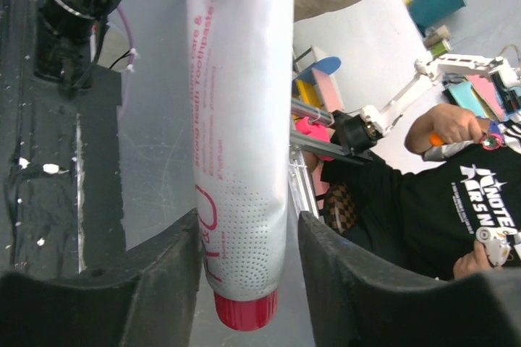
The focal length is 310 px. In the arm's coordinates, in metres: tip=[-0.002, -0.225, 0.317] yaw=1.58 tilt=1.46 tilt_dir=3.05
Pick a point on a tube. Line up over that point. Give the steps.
Tube: at (240, 30)
Spot straight below the gripper: (59, 297)
Gap right in the picture ~ -0.059 m, ignoring height (the point only appears right of the landing spot because of the viewpoint)
Gap up in the picture ~ 0.017 m
Picture right, in the arm's axes = (cos(yaw), sin(yaw)) = (cos(1.58), sin(1.58)) = (-0.009, 1.000)
Picture up, in the arm's axes = (-sin(yaw), cos(yaw)) = (-1.000, -0.009)
Move = gap right * picture right + gap up * picture up = -0.059 * (-0.009, 1.000) + 0.017 * (-1.000, -0.009) = (-0.016, -0.059) m
Target = tip + move = (-0.002, -0.225) + (-0.016, -0.059) = (-0.018, -0.284) m
Distance to move = sqrt((-0.016)**2 + (-0.059)**2) = 0.061 m
Lined up to begin with (within 0.02 m)? 0.061 >= 0.02, so no
